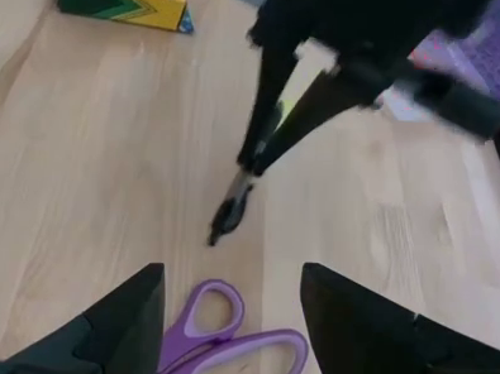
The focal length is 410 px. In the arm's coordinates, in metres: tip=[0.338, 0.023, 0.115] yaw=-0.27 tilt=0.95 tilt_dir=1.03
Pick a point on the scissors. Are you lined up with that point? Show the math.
Scissors: pixel (223, 350)
Where the gripper would land if it went straight down: (127, 364)
Offset right in the image: about 0.053 m
Offset up in the image: about 0.011 m
Image right, in the arm's axes = (cos(yaw), sin(yaw)) = (cos(-0.27), sin(-0.27)) = (0.964, -0.267)
Image up, in the arm's axes = (-sin(yaw), cos(yaw)) = (0.267, 0.964)
Move = offset right * image right + offset up * image up = 0.053 * (0.964, -0.267) + 0.011 * (0.267, 0.964) = (0.054, -0.004) m
Goal = tip + move = (0.338, 0.023) + (0.054, -0.004) = (0.392, 0.019) m
Length of the move = sqrt(0.054^2 + (-0.004)^2) = 0.054 m
Lined up (within 0.02 m)? 0.054 >= 0.02, so no
